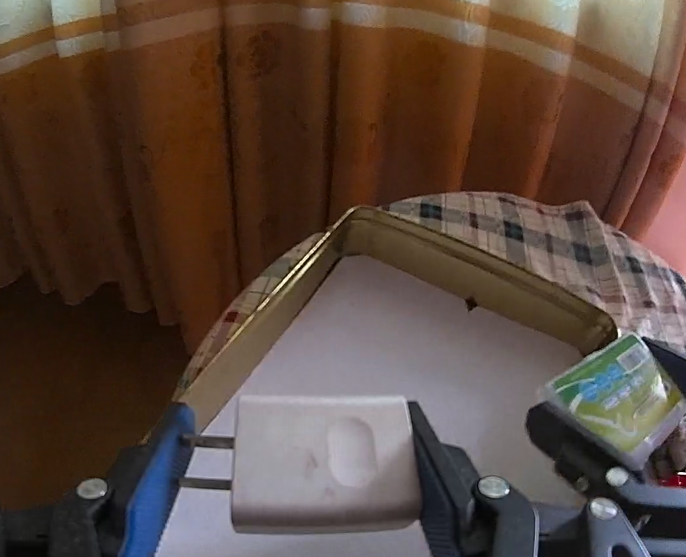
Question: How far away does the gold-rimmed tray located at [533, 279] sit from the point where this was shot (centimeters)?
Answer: 23.6

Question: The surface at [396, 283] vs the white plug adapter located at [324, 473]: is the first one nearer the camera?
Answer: nope

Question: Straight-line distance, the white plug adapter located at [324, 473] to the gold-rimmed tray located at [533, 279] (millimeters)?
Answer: 200

